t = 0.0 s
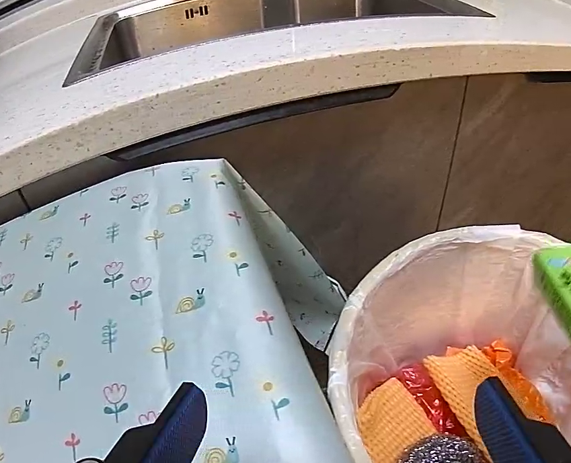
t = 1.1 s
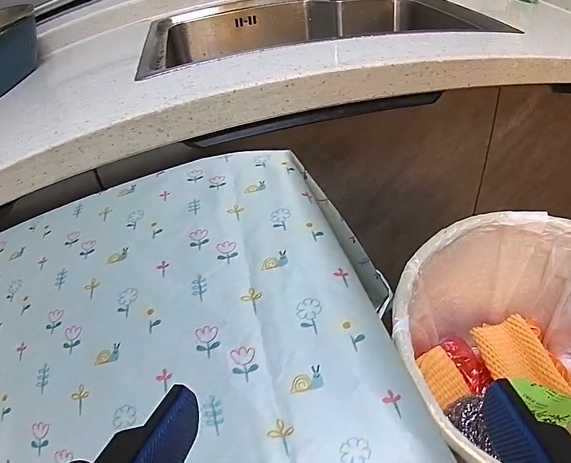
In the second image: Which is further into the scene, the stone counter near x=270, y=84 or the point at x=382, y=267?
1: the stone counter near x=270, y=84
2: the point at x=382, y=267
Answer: 2
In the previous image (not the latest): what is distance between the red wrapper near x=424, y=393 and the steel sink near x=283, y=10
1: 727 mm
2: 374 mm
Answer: 1
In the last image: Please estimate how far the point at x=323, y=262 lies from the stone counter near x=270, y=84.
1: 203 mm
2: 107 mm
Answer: 1
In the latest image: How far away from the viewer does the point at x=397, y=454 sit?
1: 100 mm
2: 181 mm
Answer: 2
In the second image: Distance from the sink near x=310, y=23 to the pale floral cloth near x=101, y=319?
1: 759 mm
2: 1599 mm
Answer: 1
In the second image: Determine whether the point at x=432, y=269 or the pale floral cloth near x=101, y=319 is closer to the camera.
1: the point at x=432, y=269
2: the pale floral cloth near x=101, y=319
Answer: 2
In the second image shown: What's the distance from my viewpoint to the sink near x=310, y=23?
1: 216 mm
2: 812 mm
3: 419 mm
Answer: 2
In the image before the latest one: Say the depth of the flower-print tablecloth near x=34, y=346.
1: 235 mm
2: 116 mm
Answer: 1
